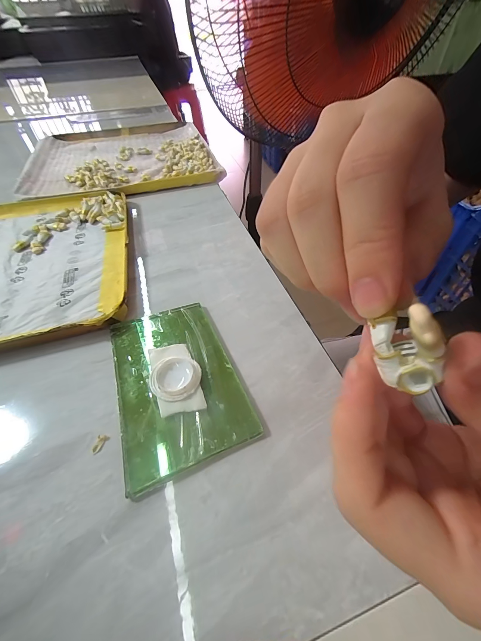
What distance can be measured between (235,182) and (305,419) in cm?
229.9

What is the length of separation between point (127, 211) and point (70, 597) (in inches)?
11.16

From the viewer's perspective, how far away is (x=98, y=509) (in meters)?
0.129

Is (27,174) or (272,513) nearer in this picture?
(272,513)

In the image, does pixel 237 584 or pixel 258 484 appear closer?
pixel 237 584

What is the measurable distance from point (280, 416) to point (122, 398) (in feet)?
0.290

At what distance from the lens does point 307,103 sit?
0.441 metres

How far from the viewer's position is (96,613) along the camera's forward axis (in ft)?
0.356

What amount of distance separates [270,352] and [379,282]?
4.30 inches

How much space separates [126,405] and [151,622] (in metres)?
0.086

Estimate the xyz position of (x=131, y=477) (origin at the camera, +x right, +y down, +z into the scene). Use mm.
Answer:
(-51, 73, 134)

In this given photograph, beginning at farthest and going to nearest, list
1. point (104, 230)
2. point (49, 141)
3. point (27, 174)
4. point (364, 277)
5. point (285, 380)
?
point (49, 141) → point (27, 174) → point (104, 230) → point (285, 380) → point (364, 277)

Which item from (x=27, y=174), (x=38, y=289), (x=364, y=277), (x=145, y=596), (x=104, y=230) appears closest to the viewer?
(x=364, y=277)

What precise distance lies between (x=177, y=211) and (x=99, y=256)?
100 millimetres

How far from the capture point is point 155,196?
328 millimetres

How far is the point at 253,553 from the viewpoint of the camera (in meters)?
0.118

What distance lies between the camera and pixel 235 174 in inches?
85.22

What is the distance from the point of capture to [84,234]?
0.882ft

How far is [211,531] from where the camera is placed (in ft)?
0.403

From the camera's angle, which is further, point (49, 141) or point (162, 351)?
point (49, 141)

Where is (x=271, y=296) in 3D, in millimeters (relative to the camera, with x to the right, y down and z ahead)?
(24, -19, 212)

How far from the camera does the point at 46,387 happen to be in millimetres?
168

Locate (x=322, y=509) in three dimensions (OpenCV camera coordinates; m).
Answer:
(0.037, 0.083, 0.126)
